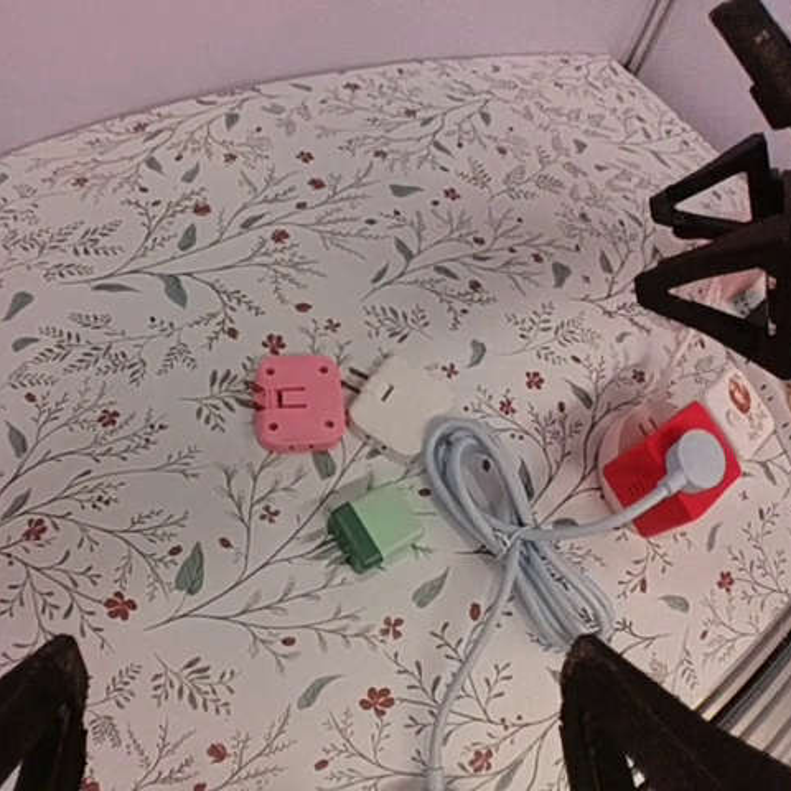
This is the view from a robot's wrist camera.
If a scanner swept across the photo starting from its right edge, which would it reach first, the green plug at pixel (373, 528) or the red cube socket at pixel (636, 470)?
the red cube socket
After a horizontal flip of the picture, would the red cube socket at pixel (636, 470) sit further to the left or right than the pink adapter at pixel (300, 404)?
left
